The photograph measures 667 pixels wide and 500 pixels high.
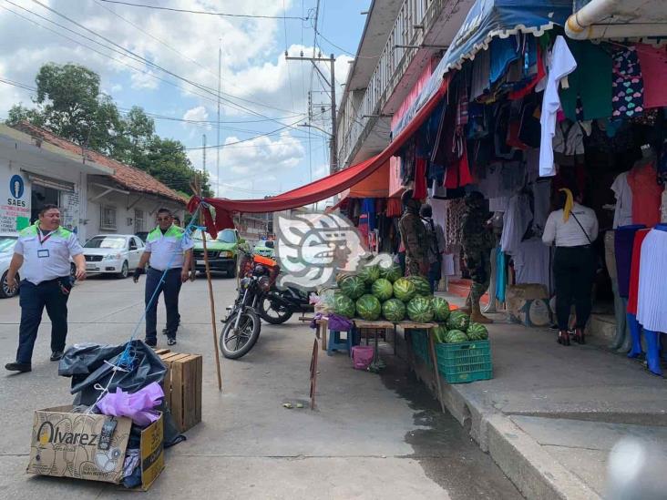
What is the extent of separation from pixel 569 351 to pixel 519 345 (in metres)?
0.53

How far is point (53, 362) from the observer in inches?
230

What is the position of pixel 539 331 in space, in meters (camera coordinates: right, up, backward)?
(2.72, -1.08, -6.52)

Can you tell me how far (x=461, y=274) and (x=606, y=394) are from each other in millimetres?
7295

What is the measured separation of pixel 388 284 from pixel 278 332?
12.4 ft

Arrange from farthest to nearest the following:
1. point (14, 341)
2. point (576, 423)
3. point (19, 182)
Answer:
1. point (19, 182)
2. point (14, 341)
3. point (576, 423)

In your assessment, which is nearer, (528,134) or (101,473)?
(101,473)

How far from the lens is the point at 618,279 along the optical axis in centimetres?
489

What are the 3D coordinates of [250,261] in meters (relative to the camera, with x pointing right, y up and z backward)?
(-1.23, -0.17, -7.30)

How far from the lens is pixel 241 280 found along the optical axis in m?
6.90

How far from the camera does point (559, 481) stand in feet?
8.61

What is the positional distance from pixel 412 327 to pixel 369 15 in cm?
1111

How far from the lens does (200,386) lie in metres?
4.10

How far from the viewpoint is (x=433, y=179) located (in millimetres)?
7047

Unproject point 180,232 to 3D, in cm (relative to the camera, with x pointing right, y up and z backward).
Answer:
(-214, 24, -696)

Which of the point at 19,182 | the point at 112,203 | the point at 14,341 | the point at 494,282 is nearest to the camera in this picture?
the point at 14,341

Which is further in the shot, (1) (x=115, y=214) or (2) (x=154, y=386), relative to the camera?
(1) (x=115, y=214)

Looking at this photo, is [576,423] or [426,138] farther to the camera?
[426,138]

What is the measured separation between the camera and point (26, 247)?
564 cm

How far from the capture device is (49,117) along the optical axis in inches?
1228

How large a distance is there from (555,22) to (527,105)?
1254mm

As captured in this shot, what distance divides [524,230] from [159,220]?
5120 mm

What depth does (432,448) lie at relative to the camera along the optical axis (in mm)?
3697
